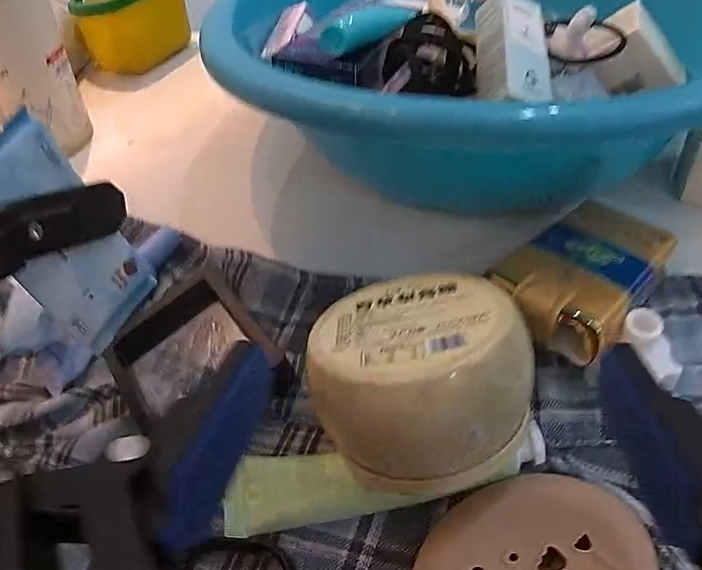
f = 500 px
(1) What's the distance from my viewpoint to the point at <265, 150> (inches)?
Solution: 13.0 inches, roughly.
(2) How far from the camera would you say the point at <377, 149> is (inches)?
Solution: The point at <377, 149> sits about 8.3 inches away.
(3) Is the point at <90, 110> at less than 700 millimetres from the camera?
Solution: Yes.
